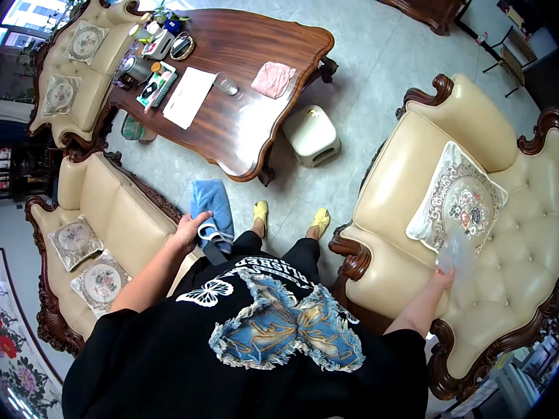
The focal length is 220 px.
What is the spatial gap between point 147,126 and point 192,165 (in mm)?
522

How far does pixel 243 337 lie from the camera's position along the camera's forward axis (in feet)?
0.562

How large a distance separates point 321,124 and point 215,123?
51.7 cm

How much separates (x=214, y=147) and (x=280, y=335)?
877 mm

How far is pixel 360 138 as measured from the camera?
48.92 inches

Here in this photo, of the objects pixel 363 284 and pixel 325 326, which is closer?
pixel 325 326

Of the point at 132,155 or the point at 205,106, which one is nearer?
the point at 205,106

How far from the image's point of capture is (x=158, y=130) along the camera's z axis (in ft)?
3.361

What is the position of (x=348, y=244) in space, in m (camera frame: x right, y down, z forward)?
(0.320, 0.163, 0.954)

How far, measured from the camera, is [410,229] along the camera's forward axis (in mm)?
758

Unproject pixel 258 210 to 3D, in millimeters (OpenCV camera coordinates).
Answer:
(-138, 7, 1385)

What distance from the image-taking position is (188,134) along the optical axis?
953 millimetres

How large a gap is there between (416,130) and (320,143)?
47.3 centimetres

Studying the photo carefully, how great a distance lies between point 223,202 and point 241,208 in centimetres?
97.9

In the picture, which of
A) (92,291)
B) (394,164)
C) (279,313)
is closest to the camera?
(279,313)

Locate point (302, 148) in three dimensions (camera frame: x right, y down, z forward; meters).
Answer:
(0.116, -0.300, 1.032)

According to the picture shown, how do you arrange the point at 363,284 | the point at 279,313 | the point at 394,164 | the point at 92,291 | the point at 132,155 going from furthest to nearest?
1. the point at 132,155
2. the point at 92,291
3. the point at 394,164
4. the point at 363,284
5. the point at 279,313

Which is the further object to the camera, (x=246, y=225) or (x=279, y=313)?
(x=246, y=225)

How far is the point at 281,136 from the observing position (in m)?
1.223

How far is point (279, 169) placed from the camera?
1.320 meters

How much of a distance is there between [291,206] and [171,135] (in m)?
0.854

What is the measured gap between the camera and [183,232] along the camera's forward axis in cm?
47.0

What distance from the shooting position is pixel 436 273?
0.574 m
